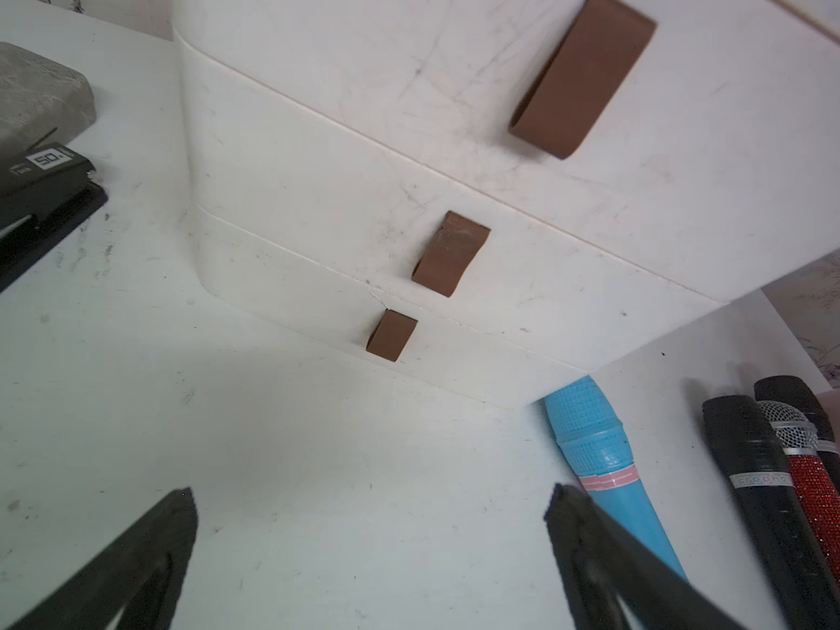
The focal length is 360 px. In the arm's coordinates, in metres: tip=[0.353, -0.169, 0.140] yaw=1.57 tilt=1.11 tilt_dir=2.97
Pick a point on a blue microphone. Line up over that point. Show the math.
Blue microphone: pixel (592, 436)
Going straight down, the gripper lands at: (299, 541)
Offset right in the image ≈ 0.186 m
Offset up in the image ≈ 0.057 m
Image right, in the arm's axes = (cos(yaw), sin(yaw)) = (cos(1.57), sin(1.57)) = (0.001, 1.000)
Image up, in the arm's axes = (-sin(yaw), cos(yaw)) = (-1.000, 0.001)
Move = offset right * image right + offset up * image up = 0.186 * (0.001, 1.000) + 0.057 * (-1.000, 0.001) = (-0.057, 0.186) m
Target = tip + move = (0.353, -0.169) + (-0.057, 0.186) = (0.296, 0.017) m
Distance to move = sqrt((-0.057)^2 + 0.186^2) = 0.195 m
Lined up already (within 0.02 m)? 0.195 >= 0.02, so no
